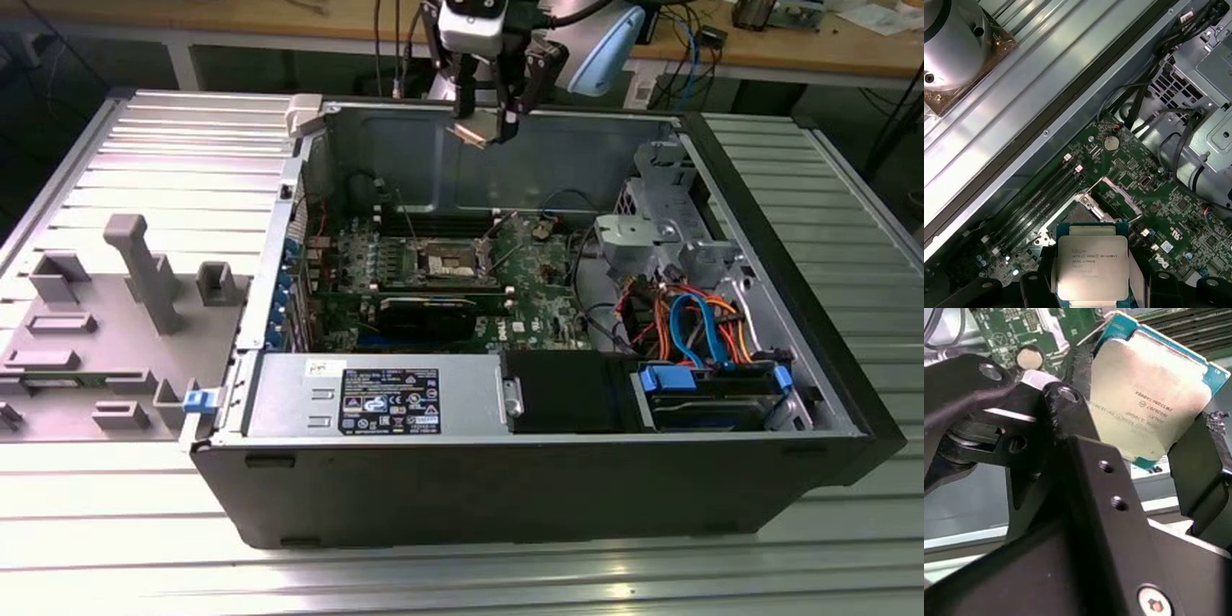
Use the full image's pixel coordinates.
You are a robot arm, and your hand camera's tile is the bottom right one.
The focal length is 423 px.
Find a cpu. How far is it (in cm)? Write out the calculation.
Position in the image: (1150, 399)
Edges: (1091, 365), (1192, 424)
Apparent span = sqrt((1192 - 1091)^2 + (424 - 365)^2) = 117 px
Actual span: about 4.0 cm
Depth = focal length * actual span / apparent span = 423 * 4.0 / 117 = 14.5 cm
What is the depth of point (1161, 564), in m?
0.071
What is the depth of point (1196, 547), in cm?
8.8
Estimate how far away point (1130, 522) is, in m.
0.077
